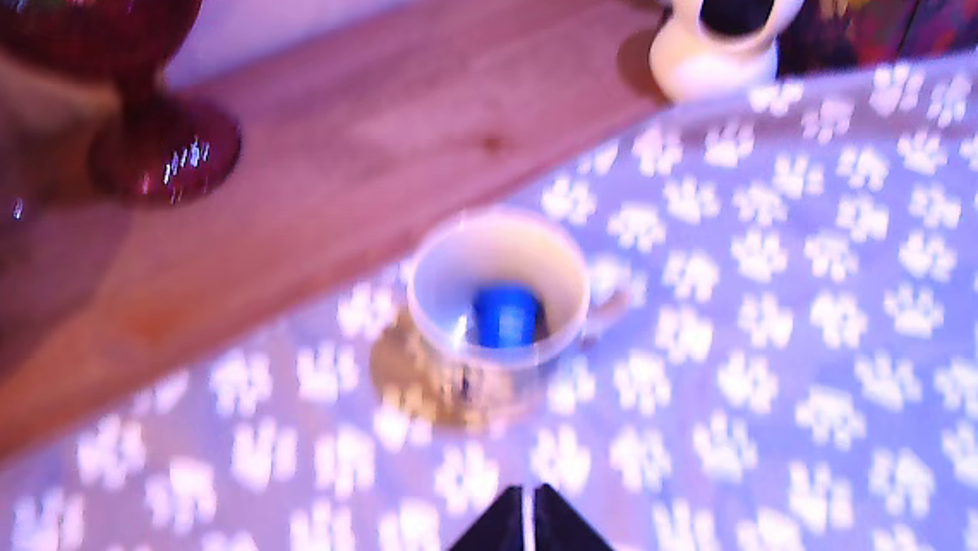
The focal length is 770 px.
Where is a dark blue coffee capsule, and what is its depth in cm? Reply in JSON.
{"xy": [505, 314], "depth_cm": 36.0}
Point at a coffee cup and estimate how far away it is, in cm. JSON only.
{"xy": [440, 289], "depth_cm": 35.9}
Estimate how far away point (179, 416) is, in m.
0.373
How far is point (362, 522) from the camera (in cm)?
35.1
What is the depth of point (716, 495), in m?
0.362
